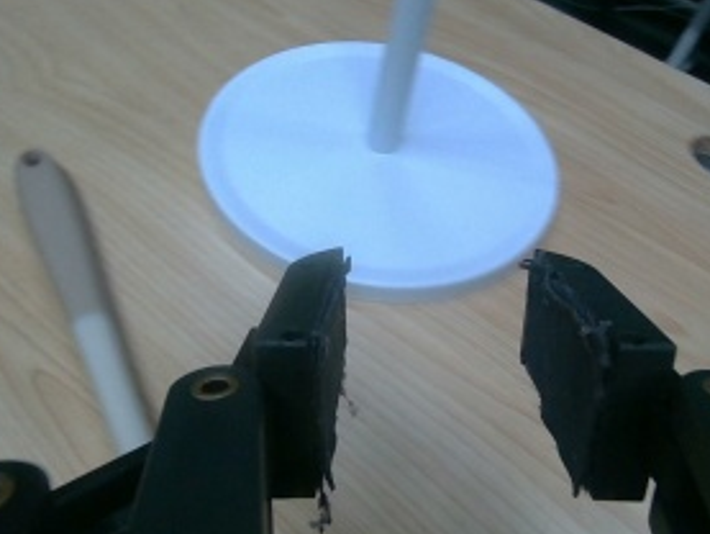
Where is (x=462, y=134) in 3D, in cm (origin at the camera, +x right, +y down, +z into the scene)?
(6.6, -8.1, 34.0)

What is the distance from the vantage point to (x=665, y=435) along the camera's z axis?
0.070 meters

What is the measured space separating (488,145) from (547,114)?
0.077 m

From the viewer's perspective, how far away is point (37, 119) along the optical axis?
330 millimetres

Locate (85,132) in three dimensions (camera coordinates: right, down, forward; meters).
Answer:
(-0.154, -0.077, 0.327)

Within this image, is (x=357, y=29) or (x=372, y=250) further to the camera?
(x=357, y=29)

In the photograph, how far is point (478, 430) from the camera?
0.239m

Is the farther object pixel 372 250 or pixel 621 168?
pixel 621 168

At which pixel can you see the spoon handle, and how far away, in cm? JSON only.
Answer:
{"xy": [83, 299], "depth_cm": 25.3}

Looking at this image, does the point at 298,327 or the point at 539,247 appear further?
the point at 539,247

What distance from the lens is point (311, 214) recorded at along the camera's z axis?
0.292 m

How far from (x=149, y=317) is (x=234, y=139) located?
116 millimetres

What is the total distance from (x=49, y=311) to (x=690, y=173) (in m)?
0.383

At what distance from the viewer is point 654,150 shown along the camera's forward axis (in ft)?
1.213

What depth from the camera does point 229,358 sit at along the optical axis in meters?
0.249

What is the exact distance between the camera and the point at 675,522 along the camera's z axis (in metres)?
0.065

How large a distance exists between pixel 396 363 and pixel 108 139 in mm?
210

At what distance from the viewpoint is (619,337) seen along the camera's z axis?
0.072 metres
